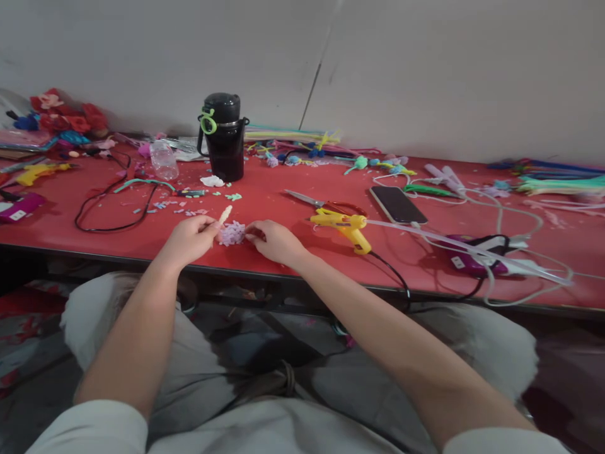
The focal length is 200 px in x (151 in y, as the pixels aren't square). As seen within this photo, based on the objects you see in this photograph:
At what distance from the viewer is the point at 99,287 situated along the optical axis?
0.238 meters

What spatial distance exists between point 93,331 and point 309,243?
0.392 m

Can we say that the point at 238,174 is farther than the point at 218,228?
Yes

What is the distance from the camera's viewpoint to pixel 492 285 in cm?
40.7

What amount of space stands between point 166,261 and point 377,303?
0.912 feet

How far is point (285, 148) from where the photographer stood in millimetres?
655

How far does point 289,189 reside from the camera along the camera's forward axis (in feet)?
1.794

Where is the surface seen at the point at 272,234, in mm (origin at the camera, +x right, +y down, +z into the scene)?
(-49, 16, 331)

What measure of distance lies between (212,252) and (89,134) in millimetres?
721

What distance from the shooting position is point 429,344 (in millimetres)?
270

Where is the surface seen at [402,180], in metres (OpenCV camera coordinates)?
(0.272, -0.174, 0.686)

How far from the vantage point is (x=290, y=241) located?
33.1cm

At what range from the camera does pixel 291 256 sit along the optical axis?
1.036 feet

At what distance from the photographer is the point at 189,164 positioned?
539 mm

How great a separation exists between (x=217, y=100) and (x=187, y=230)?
352 mm

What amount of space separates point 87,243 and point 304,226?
0.439 m

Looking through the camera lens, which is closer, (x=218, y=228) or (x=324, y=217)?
(x=218, y=228)

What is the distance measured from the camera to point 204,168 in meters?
0.546

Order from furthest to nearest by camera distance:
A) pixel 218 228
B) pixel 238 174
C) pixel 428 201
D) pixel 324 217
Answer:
pixel 428 201 → pixel 238 174 → pixel 324 217 → pixel 218 228

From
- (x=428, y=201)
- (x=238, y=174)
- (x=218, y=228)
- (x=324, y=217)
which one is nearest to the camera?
(x=218, y=228)

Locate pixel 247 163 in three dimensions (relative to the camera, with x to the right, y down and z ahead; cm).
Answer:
(-16.7, -25.6, 60.3)

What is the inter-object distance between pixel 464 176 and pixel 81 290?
1.020 meters
